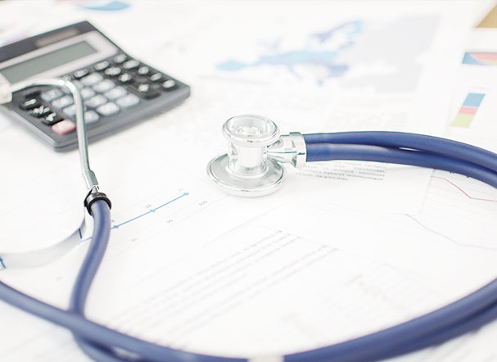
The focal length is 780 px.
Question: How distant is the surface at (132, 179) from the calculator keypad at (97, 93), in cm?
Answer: 9 cm

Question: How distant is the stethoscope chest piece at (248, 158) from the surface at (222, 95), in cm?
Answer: 12 cm

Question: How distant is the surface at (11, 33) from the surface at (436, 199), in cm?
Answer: 38 cm

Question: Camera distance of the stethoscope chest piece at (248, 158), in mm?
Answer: 432 mm

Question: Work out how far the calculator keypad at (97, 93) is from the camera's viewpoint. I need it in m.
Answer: 0.51 m

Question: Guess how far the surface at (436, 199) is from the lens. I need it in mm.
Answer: 426 mm

